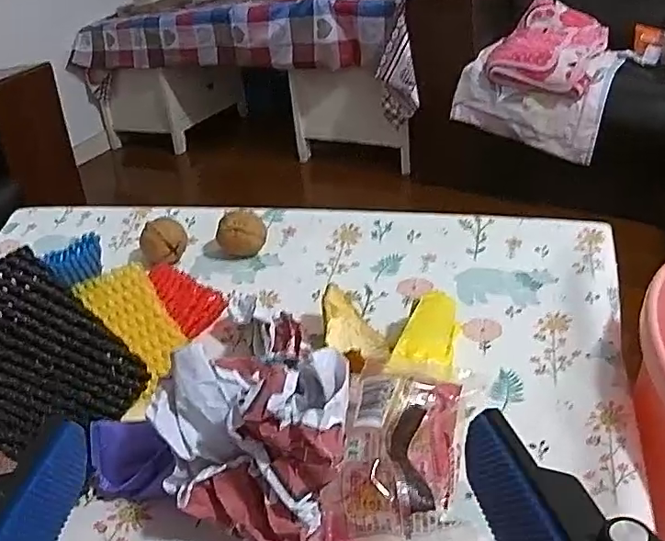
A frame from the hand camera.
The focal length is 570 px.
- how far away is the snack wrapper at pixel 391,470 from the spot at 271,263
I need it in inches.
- 8.6 inches
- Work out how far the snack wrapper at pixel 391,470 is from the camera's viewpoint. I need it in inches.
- 8.3 inches
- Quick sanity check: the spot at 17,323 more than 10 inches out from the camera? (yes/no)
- no
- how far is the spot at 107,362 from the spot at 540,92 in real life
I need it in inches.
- 48.8 inches
